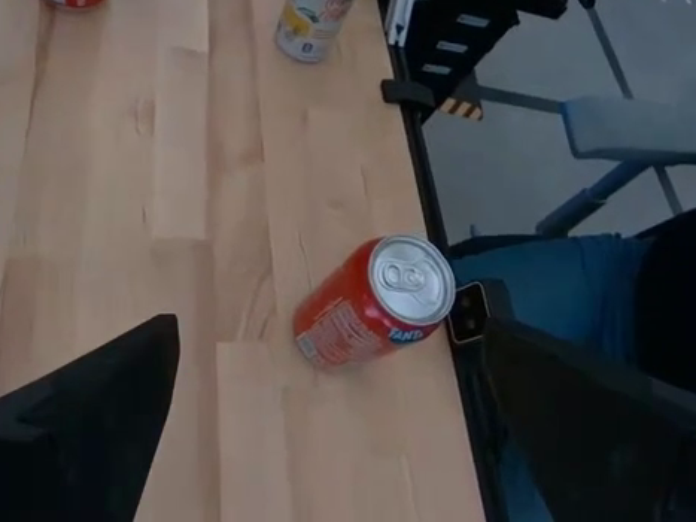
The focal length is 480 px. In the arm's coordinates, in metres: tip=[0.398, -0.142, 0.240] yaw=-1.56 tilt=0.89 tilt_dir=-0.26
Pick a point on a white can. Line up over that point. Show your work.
White can: at (316, 8)
Spot straight below the gripper: (199, 458)
Gap right in the image ≈ 0.053 m
Gap up in the image ≈ 0.356 m
Image right, in the arm's axes = (cos(yaw), sin(yaw)) = (cos(-1.56), sin(-1.56)) = (0.011, -1.000)
Image up, in the arm's axes = (-sin(yaw), cos(yaw)) = (1.000, 0.011)
Move = gap right · image right + gap up · image up = 0.053 · (0.011, -1.000) + 0.356 · (1.000, 0.011) = (0.357, -0.049) m
New position = tip + move = (0.398, -0.142) + (0.357, -0.049) = (0.755, -0.191) m
Distance to move = √(0.357² + (-0.049)²) = 0.360 m
Lined up before the move (within 0.02 m)? 0.360 ≥ 0.02, so no
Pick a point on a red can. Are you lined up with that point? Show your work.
Red can: at (379, 304)
Spot straight below the gripper: (199, 458)
Gap right in the image ≈ 0.074 m
Gap up in the image ≈ 0.067 m
Image right, in the arm's axes = (cos(yaw), sin(yaw)) = (cos(-1.56), sin(-1.56)) = (0.011, -1.000)
Image up, in the arm's axes = (-sin(yaw), cos(yaw)) = (1.000, 0.011)
Move = gap right · image right + gap up · image up = 0.074 · (0.011, -1.000) + 0.067 · (1.000, 0.011) = (0.068, -0.073) m
New position = tip + move = (0.398, -0.142) + (0.068, -0.073) = (0.466, -0.215) m
Distance to move = √(0.068² + (-0.073)²) = 0.100 m
Lined up (within 0.02 m)? 0.100 ≥ 0.02, so no
